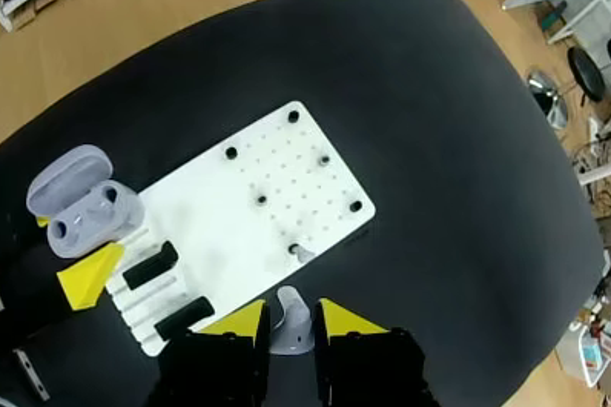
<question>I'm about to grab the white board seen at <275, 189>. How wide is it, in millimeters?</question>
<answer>About 157 millimeters across.</answer>
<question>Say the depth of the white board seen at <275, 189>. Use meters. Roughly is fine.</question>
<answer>Maybe 0.34 meters.</answer>
